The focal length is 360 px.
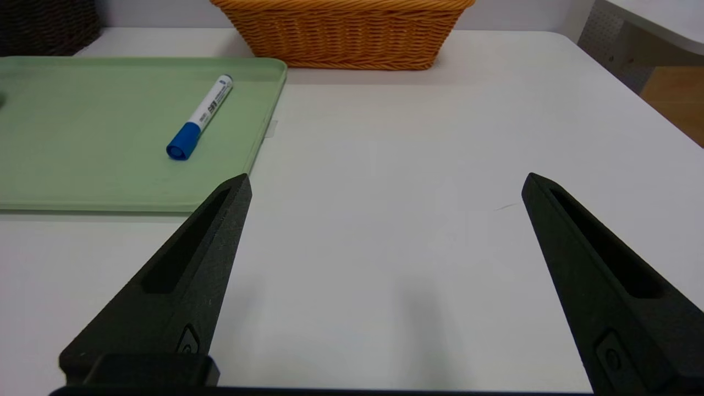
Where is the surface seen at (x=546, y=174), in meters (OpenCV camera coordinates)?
(0.160, -0.021, 0.298)

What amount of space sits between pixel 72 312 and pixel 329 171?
0.631 ft

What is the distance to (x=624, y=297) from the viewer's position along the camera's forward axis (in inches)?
2.76

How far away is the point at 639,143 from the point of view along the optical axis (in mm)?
331

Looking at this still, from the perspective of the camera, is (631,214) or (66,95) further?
(66,95)

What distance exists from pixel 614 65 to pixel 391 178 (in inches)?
32.74

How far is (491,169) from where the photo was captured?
303 mm

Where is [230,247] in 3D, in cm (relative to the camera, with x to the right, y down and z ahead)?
(-3.5, 1.3, 10.1)

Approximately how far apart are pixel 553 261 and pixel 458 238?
150mm

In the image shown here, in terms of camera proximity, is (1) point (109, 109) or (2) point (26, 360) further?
(1) point (109, 109)

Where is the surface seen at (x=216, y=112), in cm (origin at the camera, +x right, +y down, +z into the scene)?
(-14.3, -9.1, 36.7)

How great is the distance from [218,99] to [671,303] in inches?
14.98

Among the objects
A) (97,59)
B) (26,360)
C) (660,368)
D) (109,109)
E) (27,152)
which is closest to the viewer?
(660,368)

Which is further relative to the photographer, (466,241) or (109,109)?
(109,109)

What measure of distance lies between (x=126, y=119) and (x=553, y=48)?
0.56 m

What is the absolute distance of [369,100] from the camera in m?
0.39

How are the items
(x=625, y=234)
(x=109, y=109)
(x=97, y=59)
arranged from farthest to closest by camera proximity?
1. (x=97, y=59)
2. (x=109, y=109)
3. (x=625, y=234)

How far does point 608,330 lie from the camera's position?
7.4cm

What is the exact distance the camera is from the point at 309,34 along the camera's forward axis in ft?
1.35

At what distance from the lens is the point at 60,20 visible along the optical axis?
1.537 feet

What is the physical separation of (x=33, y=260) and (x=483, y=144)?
1.161 ft

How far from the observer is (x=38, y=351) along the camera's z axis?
0.19 metres

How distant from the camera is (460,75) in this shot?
0.44m
